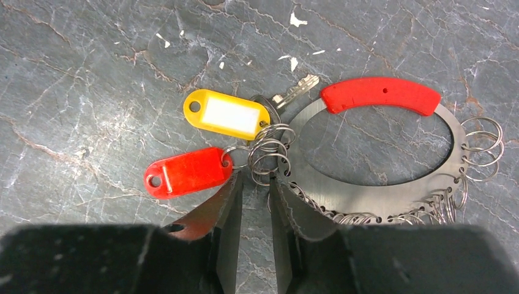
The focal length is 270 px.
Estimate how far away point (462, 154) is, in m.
0.181
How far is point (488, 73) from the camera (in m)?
0.181
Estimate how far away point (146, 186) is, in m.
0.145
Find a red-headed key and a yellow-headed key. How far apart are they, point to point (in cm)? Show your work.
Red-headed key: at (191, 171), depth ≈ 14.6 cm
Yellow-headed key: at (222, 113), depth ≈ 14.7 cm
Difference in the image plane ≈ 3.6 cm
Depth difference = 14.7 − 14.6 = 0.1 cm
Straight-line distance = √(difference in the image plane² + depth difference²) = √(3.6² + 0.1²) = 3.6 cm
